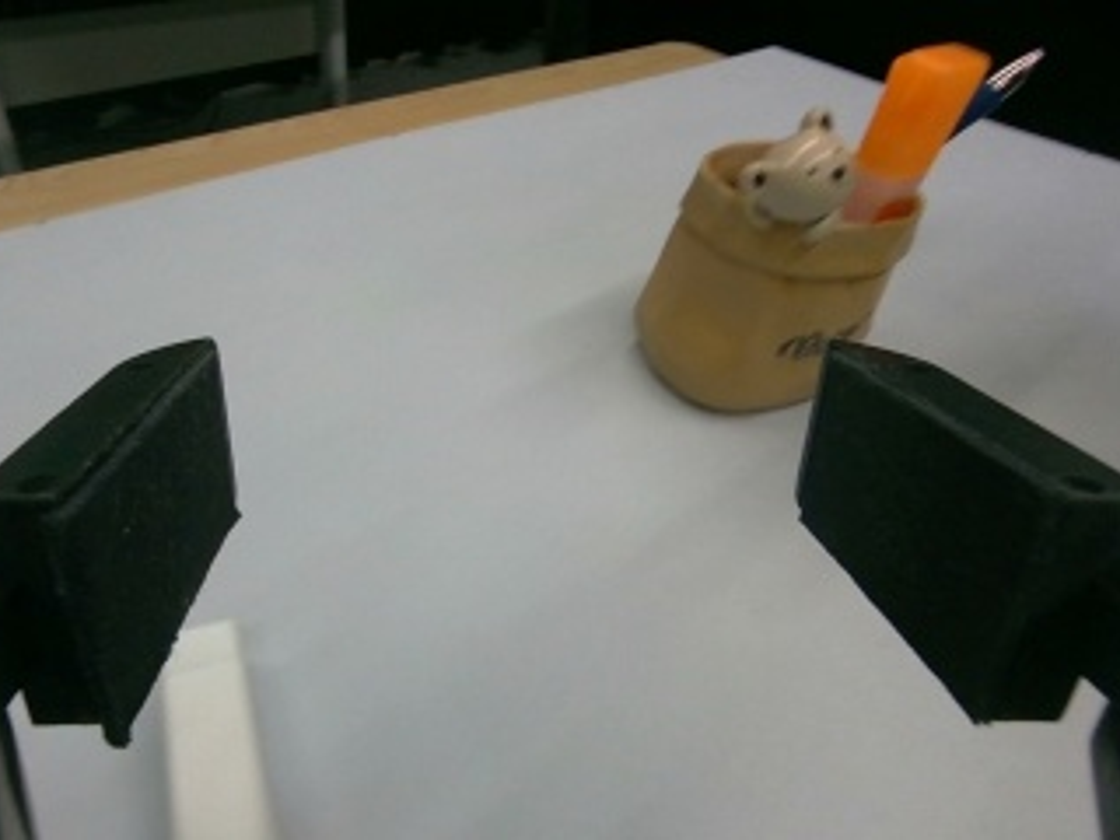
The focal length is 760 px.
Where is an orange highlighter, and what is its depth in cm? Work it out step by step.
Position in the image: (936, 75)
Edges: (876, 114), (936, 148)
Apparent size = √((936 − 876)² + (148 − 114)²) = 69 px
Physical size ≈ 2.1 cm
Depth = focal length × physical size / apparent size = 760 × 2.1 / 69 = 23.1 cm
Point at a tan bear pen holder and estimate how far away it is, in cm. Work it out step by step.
Position in the image: (761, 288)
Edges: (669, 240), (867, 328)
Apparent size = √((867 − 669)² + (328 − 240)²) = 217 px
Physical size ≈ 7.7 cm
Depth = focal length × physical size / apparent size = 760 × 7.7 / 217 = 27.0 cm
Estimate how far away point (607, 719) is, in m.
0.195
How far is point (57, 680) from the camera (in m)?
0.073
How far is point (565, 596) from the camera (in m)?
0.222
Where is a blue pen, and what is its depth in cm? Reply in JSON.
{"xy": [1009, 78], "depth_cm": 25.1}
